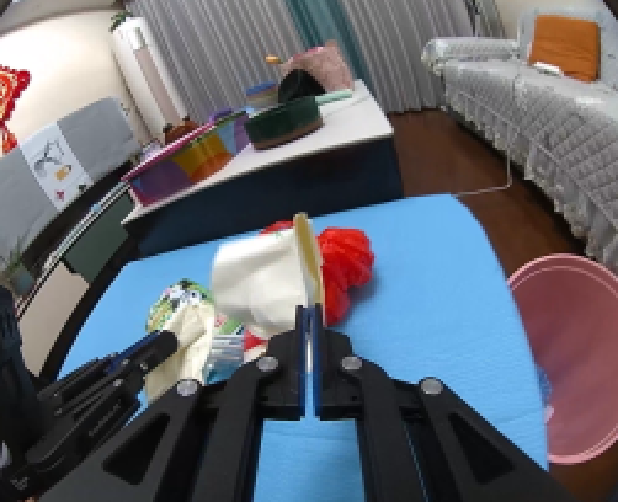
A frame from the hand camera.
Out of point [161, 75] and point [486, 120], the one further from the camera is point [161, 75].
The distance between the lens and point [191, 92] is 183.9 centimetres.
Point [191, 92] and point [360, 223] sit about 235.0 centimetres from each other.
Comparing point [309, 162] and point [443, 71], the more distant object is point [443, 71].
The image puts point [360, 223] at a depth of 33.3 centimetres.
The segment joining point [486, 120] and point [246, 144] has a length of 100.2 centimetres.
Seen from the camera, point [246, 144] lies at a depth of 51.6 centimetres.
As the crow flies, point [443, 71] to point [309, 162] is 143.3 centimetres.
